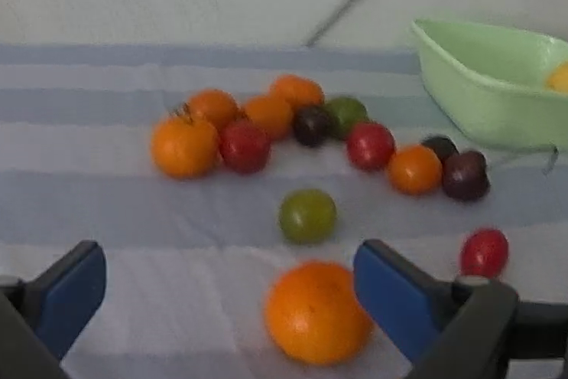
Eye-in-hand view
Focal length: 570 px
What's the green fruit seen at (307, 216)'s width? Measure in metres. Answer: 0.029
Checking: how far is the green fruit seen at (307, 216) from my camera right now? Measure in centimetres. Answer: 25.9
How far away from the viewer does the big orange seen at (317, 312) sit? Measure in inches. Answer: 7.6
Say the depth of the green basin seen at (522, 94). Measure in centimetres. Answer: 34.0
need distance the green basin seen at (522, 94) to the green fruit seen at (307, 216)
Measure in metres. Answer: 0.184
